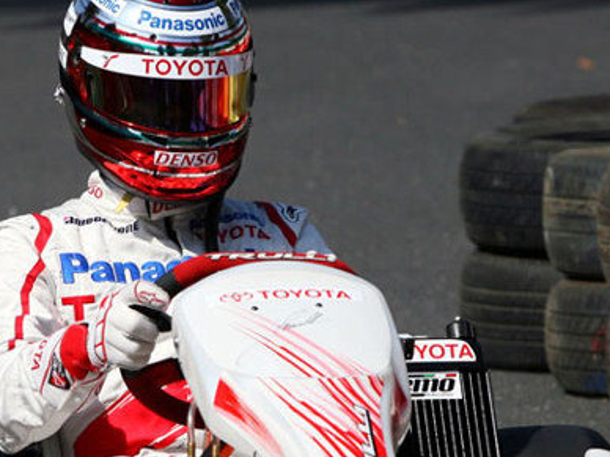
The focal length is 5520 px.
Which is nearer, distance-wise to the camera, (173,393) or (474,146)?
(173,393)

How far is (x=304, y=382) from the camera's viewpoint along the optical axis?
30.2 feet

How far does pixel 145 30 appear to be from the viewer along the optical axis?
10.6 m

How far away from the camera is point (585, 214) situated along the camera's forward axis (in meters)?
16.3

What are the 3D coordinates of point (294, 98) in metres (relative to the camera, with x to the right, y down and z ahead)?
(-0.05, -0.70, 29.64)

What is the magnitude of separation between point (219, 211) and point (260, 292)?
154 centimetres

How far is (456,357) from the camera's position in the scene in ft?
35.0

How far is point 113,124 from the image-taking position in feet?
35.1

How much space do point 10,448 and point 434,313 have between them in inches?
344

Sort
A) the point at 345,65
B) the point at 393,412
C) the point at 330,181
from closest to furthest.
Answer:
the point at 393,412 → the point at 330,181 → the point at 345,65

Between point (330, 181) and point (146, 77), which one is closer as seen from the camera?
point (146, 77)

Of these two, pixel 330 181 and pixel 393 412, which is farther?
pixel 330 181

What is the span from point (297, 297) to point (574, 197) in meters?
6.88

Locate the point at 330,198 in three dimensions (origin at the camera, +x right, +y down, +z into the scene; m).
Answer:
(0.11, -0.13, 23.90)

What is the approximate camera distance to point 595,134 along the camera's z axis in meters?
18.0

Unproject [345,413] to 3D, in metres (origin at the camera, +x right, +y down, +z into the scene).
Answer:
(0.07, 0.31, 9.11)

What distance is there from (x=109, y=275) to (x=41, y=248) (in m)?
0.16

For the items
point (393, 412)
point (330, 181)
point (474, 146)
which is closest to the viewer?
point (393, 412)

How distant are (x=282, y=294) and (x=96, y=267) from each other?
4.32ft

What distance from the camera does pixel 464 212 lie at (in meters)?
17.7

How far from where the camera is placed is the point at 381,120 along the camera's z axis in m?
28.1

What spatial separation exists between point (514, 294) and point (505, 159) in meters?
0.45

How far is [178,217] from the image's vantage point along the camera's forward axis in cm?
1096
